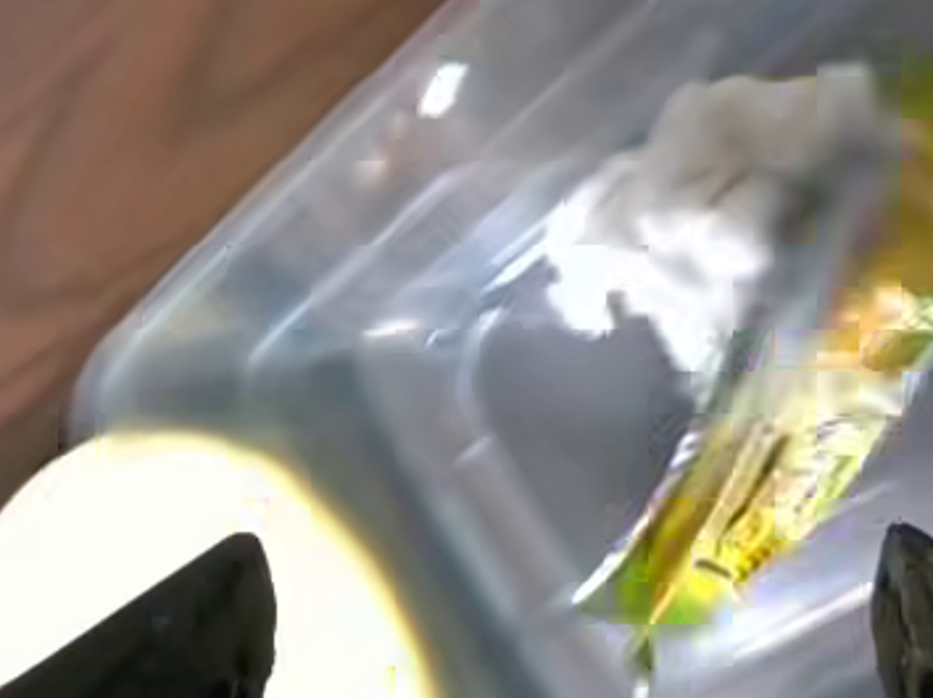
(1) Quick check: fingertips to the white tissue at column 710, row 219, along the approach axis, how far (inches)? Just the number.
Solution: 4
(2) Must the jaws be moved left so they line up with the white tissue at column 710, row 219? Answer yes or no.
Solution: No
(3) Is the gripper more to the left than the green-yellow wrapper at column 826, row 443 is? Answer yes or no.
Solution: Yes
(4) how much further forward from the gripper tips to the green-yellow wrapper at column 826, row 443
In inches, please. Just the number.
Solution: 3
